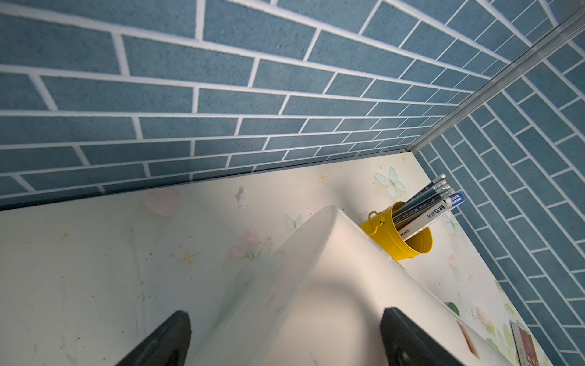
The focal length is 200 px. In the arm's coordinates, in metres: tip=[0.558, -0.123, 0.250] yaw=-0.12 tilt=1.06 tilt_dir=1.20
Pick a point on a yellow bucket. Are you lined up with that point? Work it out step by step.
Yellow bucket: at (378, 226)
Where the gripper would land if lowered vertically: (285, 312)
Error right in the picture ≈ 0.252 m
Error up in the picture ≈ 0.142 m
Picture right, in the arm's axes = (cos(yaw), sin(yaw)) = (cos(-0.12), sin(-0.12)) = (0.993, -0.120)
Picture up, in the arm's axes = (-sin(yaw), cos(yaw)) = (0.120, 0.993)
Move = error right × picture right + error up × picture up = 0.252 × (0.993, -0.120) + 0.142 × (0.120, 0.993) = (0.267, 0.111) m
New position = tip + move = (0.558, -0.123) + (0.267, 0.111) = (0.825, -0.012) m
Distance to move = √(0.267² + 0.111²) = 0.289 m
Lined up (within 0.02 m)? 0.289 ≥ 0.02, so no
